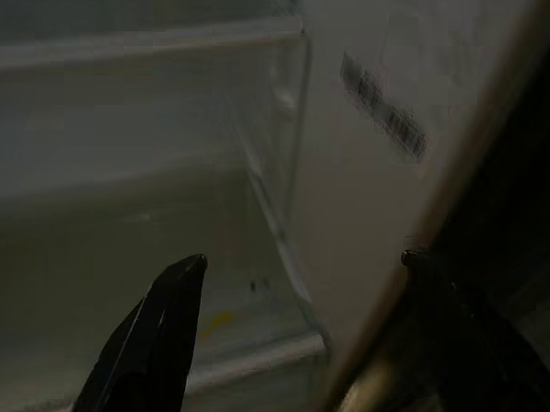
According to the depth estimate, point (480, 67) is 4.5 inches from the camera.
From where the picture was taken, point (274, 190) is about 14.5 inches away.
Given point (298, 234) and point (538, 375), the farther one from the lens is point (298, 234).
